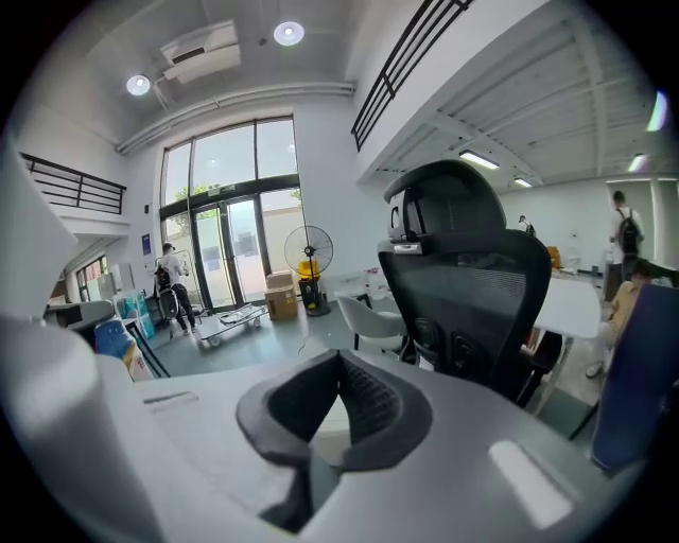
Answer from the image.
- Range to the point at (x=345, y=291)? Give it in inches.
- 131.9 in
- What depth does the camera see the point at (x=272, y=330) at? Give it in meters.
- 2.215 m
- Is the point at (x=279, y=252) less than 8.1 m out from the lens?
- Yes
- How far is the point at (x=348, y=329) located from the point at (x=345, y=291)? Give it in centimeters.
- 136.8 cm
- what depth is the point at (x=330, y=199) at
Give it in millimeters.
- 3234 mm
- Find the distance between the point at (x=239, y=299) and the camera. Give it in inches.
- 127.7 in
